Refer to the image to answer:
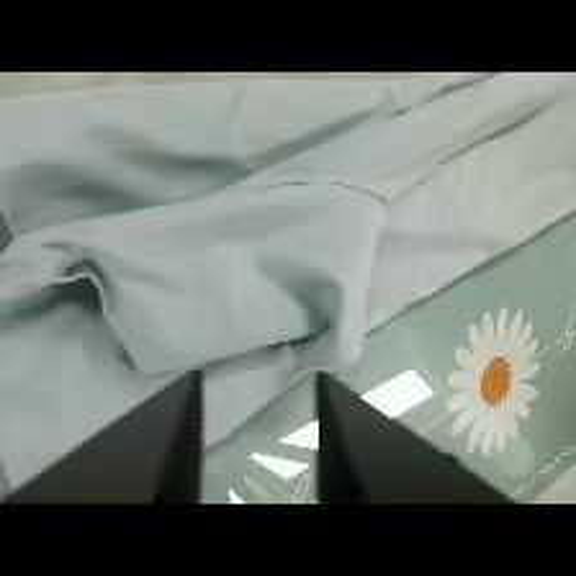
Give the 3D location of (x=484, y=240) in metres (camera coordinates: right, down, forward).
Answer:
(0.160, -0.043, 0.456)

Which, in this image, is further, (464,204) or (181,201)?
(464,204)

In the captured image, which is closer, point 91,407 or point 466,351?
point 91,407

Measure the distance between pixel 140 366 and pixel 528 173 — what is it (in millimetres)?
339

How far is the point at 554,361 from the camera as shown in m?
0.53

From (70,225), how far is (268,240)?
0.11 metres

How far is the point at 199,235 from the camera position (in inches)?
12.56

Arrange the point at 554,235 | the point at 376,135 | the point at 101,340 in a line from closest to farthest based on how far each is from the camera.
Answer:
the point at 101,340 → the point at 376,135 → the point at 554,235

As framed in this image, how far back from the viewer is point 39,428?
285 mm

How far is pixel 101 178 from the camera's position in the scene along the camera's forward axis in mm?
289

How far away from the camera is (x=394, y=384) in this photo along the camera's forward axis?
42.1cm

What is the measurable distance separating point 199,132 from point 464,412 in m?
0.29

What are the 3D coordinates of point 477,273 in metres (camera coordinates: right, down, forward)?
(0.155, -0.018, 0.458)

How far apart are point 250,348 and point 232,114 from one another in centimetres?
12.6

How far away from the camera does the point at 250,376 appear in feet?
1.15

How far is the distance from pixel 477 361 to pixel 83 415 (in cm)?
30.2

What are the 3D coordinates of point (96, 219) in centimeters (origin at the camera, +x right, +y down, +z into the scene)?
(-8.1, -3.7, 29.0)

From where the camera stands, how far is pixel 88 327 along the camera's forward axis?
0.29 meters

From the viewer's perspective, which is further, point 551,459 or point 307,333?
point 551,459

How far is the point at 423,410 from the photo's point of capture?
441mm

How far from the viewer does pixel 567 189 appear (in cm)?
50.8

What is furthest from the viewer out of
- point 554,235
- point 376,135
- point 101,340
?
point 554,235

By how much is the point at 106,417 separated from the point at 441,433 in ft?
0.85
